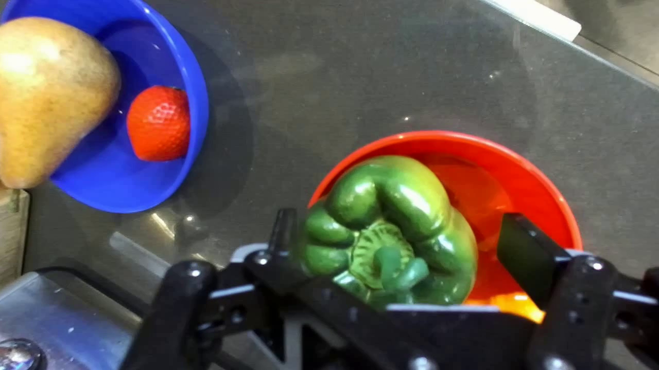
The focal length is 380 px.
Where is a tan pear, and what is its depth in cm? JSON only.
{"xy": [60, 77], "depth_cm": 20.3}
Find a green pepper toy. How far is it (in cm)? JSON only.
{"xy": [389, 242], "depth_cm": 15.7}
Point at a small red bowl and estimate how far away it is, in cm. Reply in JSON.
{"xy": [495, 184], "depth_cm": 21.4}
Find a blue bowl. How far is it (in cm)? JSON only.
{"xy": [120, 184], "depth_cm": 25.9}
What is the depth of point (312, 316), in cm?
8.6
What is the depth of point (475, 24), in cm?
19.4
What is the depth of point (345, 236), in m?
0.158
